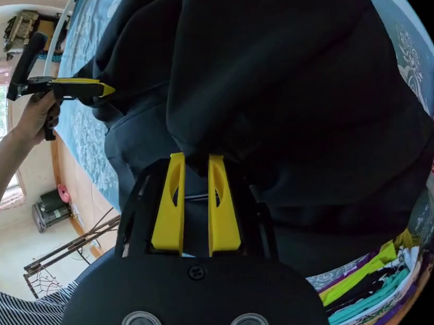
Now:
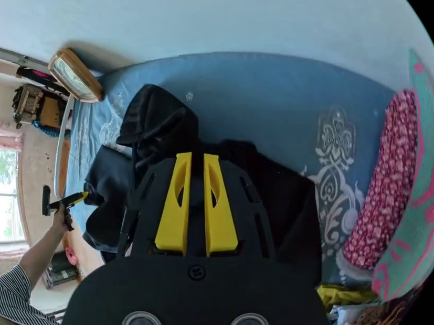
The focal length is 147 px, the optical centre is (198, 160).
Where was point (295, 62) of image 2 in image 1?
out of view
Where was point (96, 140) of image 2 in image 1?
[101, 19]
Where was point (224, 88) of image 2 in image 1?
out of view
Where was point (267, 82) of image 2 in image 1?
out of view
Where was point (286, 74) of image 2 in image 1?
out of view
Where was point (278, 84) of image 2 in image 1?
out of view
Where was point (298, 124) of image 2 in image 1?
out of view
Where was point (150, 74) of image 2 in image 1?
out of view
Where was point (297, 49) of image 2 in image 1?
out of view
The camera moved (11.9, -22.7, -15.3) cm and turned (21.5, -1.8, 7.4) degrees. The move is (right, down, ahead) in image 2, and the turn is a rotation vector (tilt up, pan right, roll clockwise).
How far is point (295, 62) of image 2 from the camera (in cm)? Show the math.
Match in image 1: out of view, so can't triangulate
Depth by eye ≈ 28.1 cm
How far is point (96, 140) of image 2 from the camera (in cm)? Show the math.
Match in image 1: (101, 19)
Lens distortion: too large to triangulate
Depth by eye ≈ 65.3 cm
